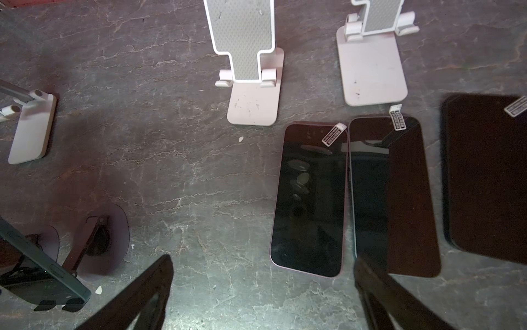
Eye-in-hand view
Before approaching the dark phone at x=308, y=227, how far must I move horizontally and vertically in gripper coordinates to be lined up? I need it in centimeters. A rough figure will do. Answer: right: 5cm, then down: 5cm
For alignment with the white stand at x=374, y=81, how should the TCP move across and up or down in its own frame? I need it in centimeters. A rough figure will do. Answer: right: 13cm, then up: 7cm
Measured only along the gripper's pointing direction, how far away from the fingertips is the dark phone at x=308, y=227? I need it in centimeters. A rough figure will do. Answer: 8cm
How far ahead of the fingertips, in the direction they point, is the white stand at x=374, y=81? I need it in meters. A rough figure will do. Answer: 0.17m
